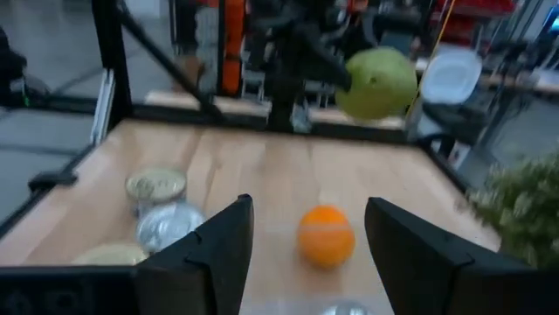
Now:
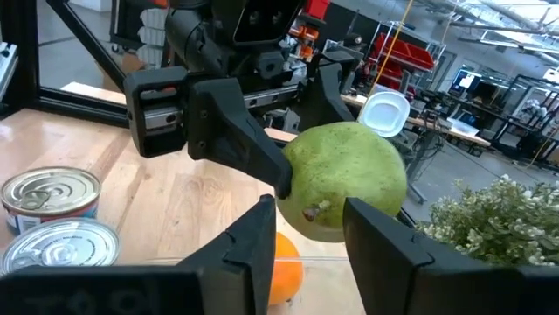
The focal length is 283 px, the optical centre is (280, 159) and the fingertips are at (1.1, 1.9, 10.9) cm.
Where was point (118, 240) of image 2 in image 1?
[205, 217]
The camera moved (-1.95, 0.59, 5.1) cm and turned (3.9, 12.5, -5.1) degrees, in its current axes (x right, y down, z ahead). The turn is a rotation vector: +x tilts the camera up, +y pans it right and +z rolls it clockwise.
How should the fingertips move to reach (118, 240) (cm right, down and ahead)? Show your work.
In image 1: (205, 217)
Lens distortion: small
With the camera's turn undone = (205, 217) rotated by (-3.9, -12.5, 5.1) degrees = (125, 233)
Shift in x = 125 - 118 = 7 px, too small to triangulate
Depth by eye ≈ 28.1 cm
Right of the camera ≈ -16.3 cm
Down from the camera ≈ 8.1 cm
Offset = (right, down, depth) - fingertips = (-16.3, 8.1, 28.1) - (1.1, 1.9, 10.9) = (-17.4, 6.2, 17.2) cm
Would closing now pinch that exact spot? no
